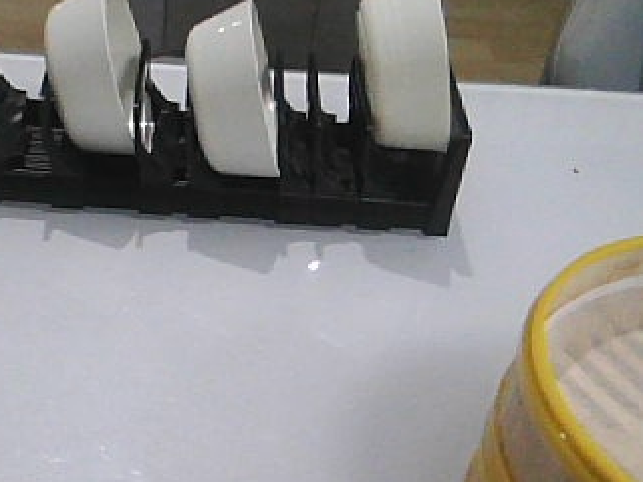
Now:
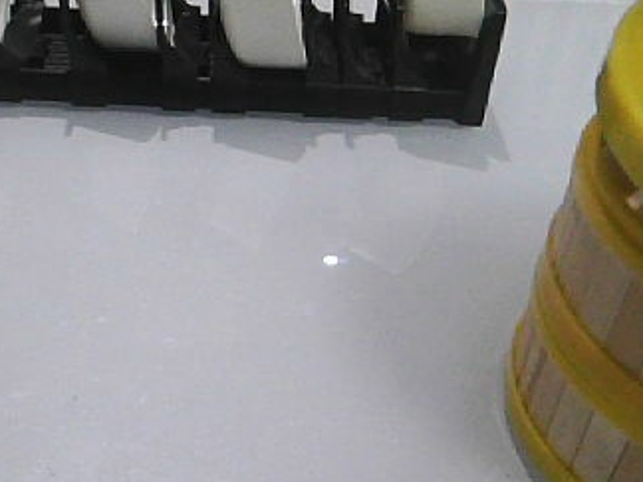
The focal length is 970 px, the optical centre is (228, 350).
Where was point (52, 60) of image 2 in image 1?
[31, 161]
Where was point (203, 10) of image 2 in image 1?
[181, 107]
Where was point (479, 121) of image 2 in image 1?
[444, 232]
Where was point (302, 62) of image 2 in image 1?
[274, 171]
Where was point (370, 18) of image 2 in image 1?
[342, 119]
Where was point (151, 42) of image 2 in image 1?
[128, 147]
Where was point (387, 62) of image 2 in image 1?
[358, 169]
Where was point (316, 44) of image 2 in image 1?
[289, 150]
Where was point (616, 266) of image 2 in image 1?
[553, 459]
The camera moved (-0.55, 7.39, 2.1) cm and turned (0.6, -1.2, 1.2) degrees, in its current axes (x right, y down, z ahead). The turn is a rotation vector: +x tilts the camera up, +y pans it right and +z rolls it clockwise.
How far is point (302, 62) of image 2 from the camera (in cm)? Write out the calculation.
Match in image 1: (274, 171)
Lens distortion: small
With the camera's turn undone = (274, 171) rotated by (-0.6, 1.2, -1.2) degrees = (291, 180)
Parallax in y = 180 - 62 = 118 px
Pixels from centre = 180 - 350 = -170 px
Depth = (focal length * move down - pixels from centre * move ahead) / parallax = (970 * 7.39 - (-170) * 2.1) / 118 = (7168.3 - (-357)) / 118 = 7525.3 / 118 = 63.8 cm
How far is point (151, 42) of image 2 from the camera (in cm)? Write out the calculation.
Match in image 1: (128, 147)
Lens distortion: small
With the camera's turn undone = (128, 147) rotated by (-0.6, 1.2, -1.2) degrees = (145, 160)
Parallax in y = 160 - 42 = 118 px
Pixels from centre = 160 - 350 = -190 px
Depth = (focal length * move down - pixels from centre * move ahead) / parallax = (970 * 7.39 - (-190) * 2.1) / 118 = (7168.3 - (-399)) / 118 = 7567.3 / 118 = 64.1 cm
